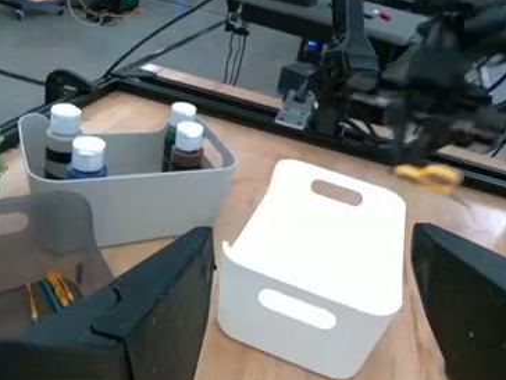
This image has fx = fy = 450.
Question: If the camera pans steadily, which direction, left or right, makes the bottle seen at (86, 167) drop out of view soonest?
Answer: Right.

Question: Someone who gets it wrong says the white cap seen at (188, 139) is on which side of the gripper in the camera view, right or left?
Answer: Right.

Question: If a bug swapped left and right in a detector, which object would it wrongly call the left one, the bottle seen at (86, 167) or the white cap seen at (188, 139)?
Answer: The white cap.

